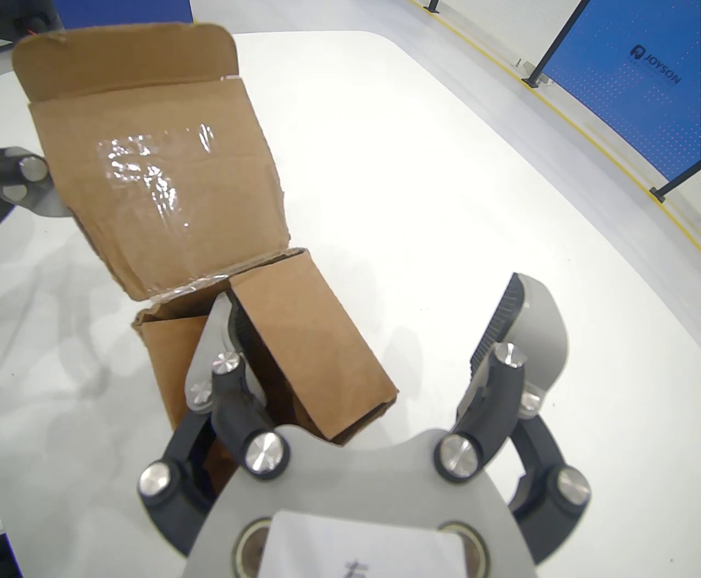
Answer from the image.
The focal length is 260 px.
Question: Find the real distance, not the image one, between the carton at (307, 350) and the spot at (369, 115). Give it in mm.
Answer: 342 millimetres

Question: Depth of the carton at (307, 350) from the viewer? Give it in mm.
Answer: 101 millimetres

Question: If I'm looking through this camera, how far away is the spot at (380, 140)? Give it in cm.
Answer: 32.2 centimetres

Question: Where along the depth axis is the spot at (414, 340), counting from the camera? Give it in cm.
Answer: 21.1 centimetres

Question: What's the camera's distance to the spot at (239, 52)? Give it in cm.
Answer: 34.0 centimetres

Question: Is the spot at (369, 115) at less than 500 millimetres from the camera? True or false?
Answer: true

